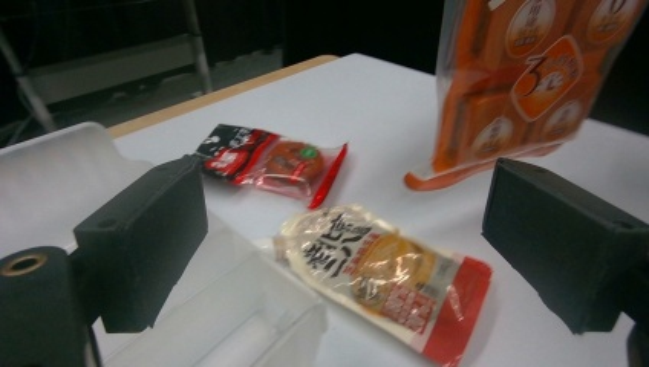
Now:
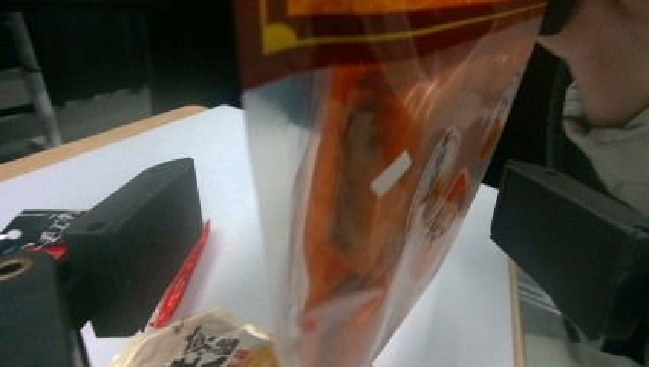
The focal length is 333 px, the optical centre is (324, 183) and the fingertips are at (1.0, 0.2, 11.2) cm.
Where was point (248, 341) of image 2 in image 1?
[379, 230]
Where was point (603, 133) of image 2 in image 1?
out of view
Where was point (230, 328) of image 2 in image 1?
[364, 219]
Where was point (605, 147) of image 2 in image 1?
out of view
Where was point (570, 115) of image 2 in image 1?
out of view
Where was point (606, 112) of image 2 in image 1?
out of view
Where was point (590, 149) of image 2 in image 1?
out of view
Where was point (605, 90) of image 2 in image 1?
out of view
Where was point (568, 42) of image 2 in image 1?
out of view
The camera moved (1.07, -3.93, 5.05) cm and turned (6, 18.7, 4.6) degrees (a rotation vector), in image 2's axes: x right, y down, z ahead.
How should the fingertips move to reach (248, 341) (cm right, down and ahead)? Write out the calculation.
In image 1: (379, 230)
Lens distortion: small
Without the rotation = (379, 230) rotated by (-6, -18.7, -4.6) degrees = (274, 266)
Parallax in y = 266 - 341 = -75 px
Pixels from centre = 266 - 183 = 83 px
Depth = (focal length · move down - pixels from centre · move ahead) / parallax = (333 · (-3.93) - 83 · 5.05) / (-75) = (-1308.69 - 419.15) / (-75) = -1727.84 / (-75) = 23.0 cm
Right of the camera = (x - centre x) · depth / focal length = (248 - 324) · 23.0 / 333 = -5.2 cm
Down from the camera = (y - centre y) · depth / focal length = (341 - 183) · 23.0 / 333 = 10.9 cm
From the fingertips = (right, down, depth) - fingertips = (-5.2, 10.9, 23.0) - (1.0, 0.2, 11.2) = (-6.2, 10.7, 11.8) cm
Between the fingers? no
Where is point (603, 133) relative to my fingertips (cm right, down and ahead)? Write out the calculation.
In image 1: out of view, so can't triangulate
Depth by eye ≈ 25.6 cm
Right of the camera ≈ 21.7 cm
Down from the camera ≈ -3.9 cm
From the fingertips = (right, down, depth) - fingertips = (21.7, -3.9, 25.6) - (1.0, 0.2, 11.2) = (20.7, -4.1, 14.4) cm
Between the fingers? no
